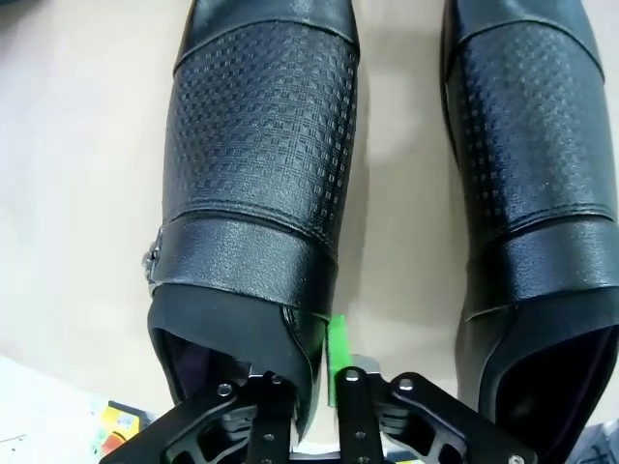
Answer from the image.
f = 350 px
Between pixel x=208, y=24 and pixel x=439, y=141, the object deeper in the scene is pixel x=439, y=141.
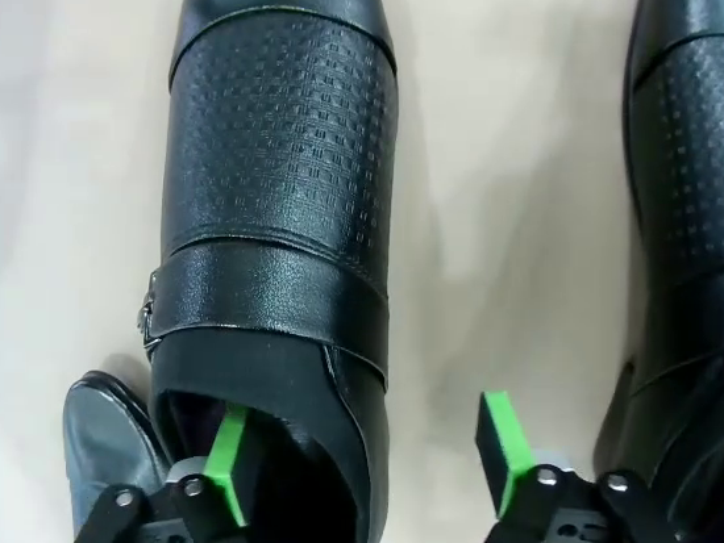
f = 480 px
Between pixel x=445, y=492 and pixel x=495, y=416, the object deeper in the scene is pixel x=445, y=492.
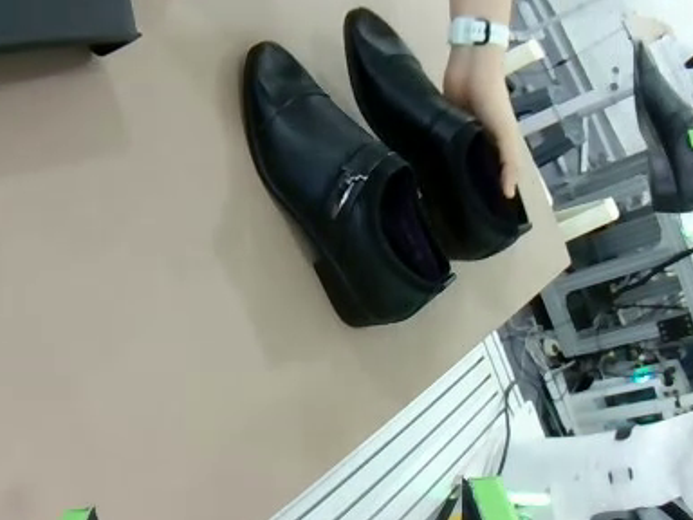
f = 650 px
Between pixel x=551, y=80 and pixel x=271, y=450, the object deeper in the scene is pixel x=551, y=80.
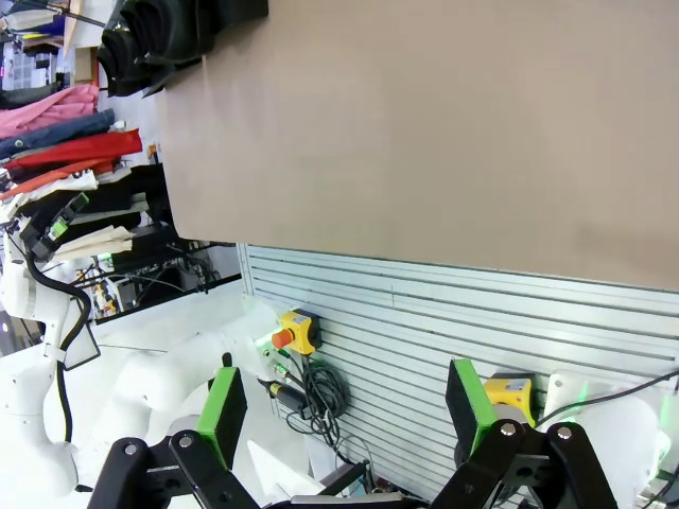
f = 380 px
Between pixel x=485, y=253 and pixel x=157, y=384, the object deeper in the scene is pixel x=157, y=384.
